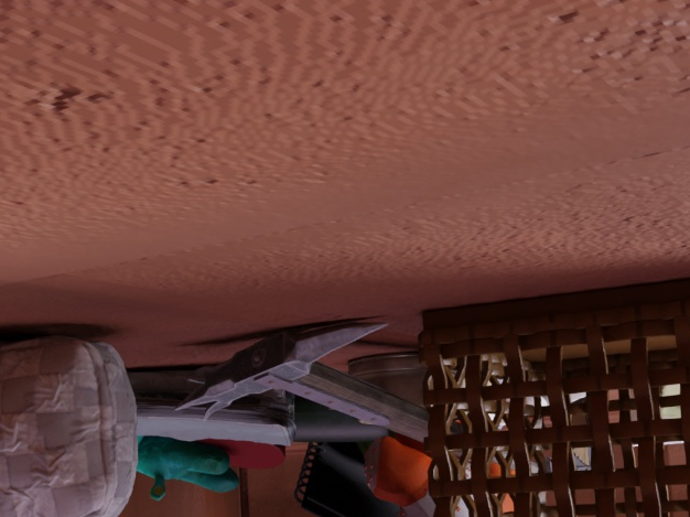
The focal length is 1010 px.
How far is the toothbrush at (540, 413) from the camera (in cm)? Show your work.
Edges: (498, 414), (586, 409)
Actual span parallel to the image plane ≈ 7.9 cm
Span in pixels = sqrt((586 - 498)^2 + (414 - 409)^2) = 88 px
Depth = focal length * actual span / span in pixels = 1010 * 7.9 / 88 = 90.7 cm
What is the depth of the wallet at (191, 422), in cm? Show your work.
Edges: (136, 401), (294, 409)
Actual span parallel to the image plane ≈ 11.7 cm
Span in pixels = sqrt((294 - 136)^2 + (409 - 401)^2) = 158 px
Depth = focal length * actual span / span in pixels = 1010 * 11.7 / 158 = 74.8 cm
